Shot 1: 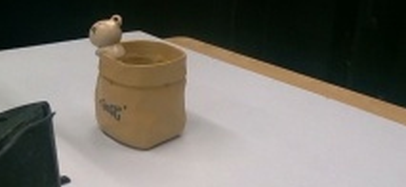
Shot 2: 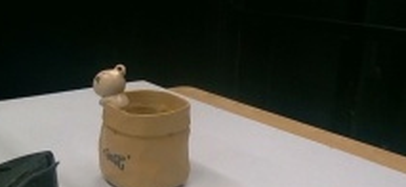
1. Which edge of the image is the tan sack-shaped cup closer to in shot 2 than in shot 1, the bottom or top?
bottom
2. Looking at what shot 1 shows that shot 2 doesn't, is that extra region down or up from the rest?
down
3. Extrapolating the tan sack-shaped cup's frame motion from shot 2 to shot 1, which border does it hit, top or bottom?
top
